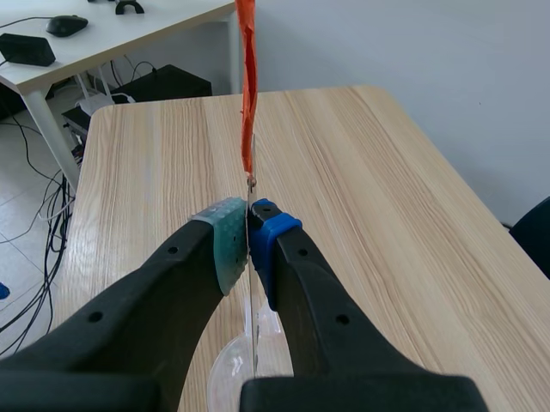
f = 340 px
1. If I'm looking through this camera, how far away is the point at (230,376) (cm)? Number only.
28.9
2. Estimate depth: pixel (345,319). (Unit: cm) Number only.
6.7
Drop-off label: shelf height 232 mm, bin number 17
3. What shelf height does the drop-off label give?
The label gives a shelf height of 232 mm.
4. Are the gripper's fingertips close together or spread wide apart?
The fingertips are close together.
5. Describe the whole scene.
A black two-fingered gripper with one teal and one blue fingertip is over a light wood-grain table, with a thin item bearing an orange part between its fingers. A clear, rounded object is partly visible below the gripper. Behind the table are a white desk with a computer mouse on it and a tangle of black cables on the floor.
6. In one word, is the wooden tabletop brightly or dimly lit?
Brightly
